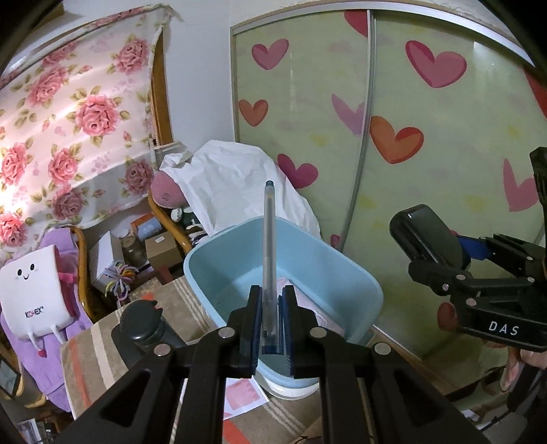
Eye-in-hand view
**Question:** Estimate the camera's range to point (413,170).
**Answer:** About 55.7 centimetres

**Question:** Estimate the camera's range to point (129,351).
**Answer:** About 33.1 centimetres

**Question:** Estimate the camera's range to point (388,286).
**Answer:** About 84.9 centimetres

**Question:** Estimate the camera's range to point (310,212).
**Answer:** About 90.6 centimetres

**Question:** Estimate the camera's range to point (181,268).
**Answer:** About 88.1 centimetres

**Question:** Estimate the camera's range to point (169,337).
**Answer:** About 25.8 centimetres

